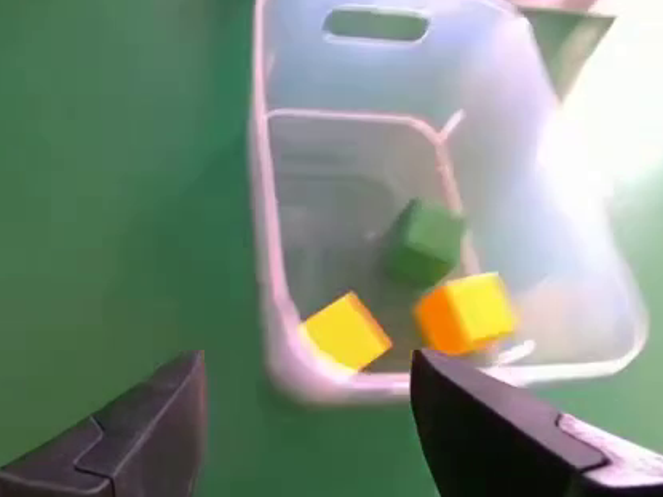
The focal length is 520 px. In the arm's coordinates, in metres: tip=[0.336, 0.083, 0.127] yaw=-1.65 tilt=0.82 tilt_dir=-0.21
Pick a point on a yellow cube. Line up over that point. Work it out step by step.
Yellow cube: pixel (342, 328)
Where the gripper would land: (248, 453)
Offset right in the picture ~ 0.036 m
Offset up in the picture ~ 0.048 m
Picture right, in the arm's axes = (cos(yaw), sin(yaw)) = (cos(-1.65), sin(-1.65)) = (-0.079, -0.997)
Picture up, in the arm's axes = (-sin(yaw), cos(yaw)) = (0.997, -0.079)
Move = offset right * picture right + offset up * picture up = 0.036 * (-0.079, -0.997) + 0.048 * (0.997, -0.079) = (0.045, -0.040) m
New position = tip + move = (0.336, 0.083) + (0.045, -0.040) = (0.381, 0.043) m
Distance to move = sqrt(0.045**2 + (-0.040)**2) = 0.060 m
Lined up to begin with (within 0.02 m)? 0.060 >= 0.02, so no
